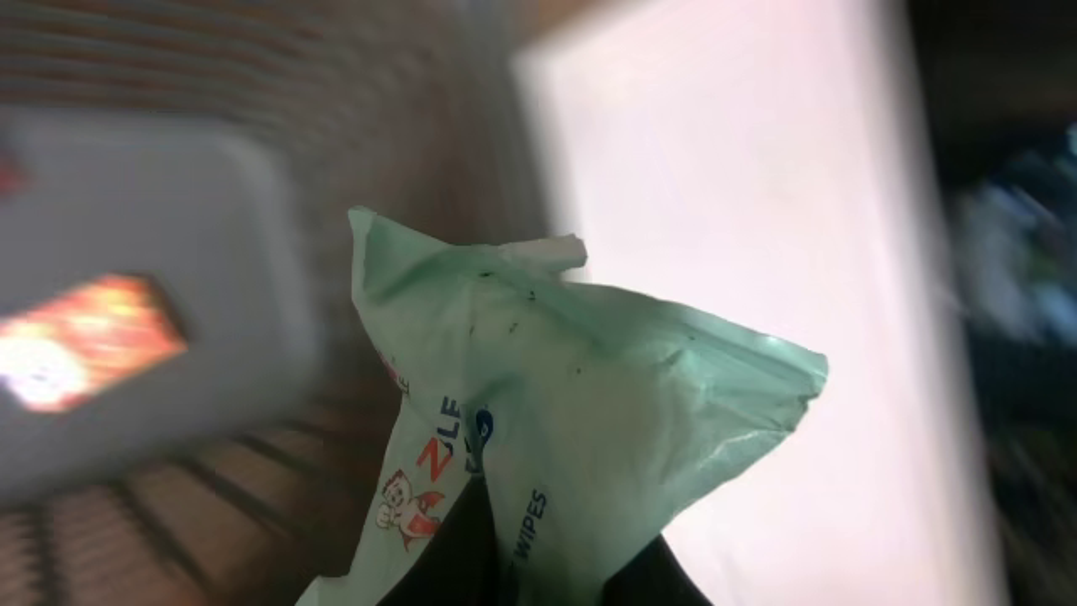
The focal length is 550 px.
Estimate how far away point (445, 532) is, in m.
0.069
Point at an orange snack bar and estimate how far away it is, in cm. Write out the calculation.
Pixel: (98, 335)
Edge pixels: (59, 294), (106, 388)
Apparent size = √((106 − 59)² + (388 − 294)²) = 105 px
True size ≈ 6.4 cm
Depth = focal length × true size / apparent size = 550 × 6.4 / 105 = 33.5 cm
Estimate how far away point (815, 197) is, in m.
0.472
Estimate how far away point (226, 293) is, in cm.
39.8
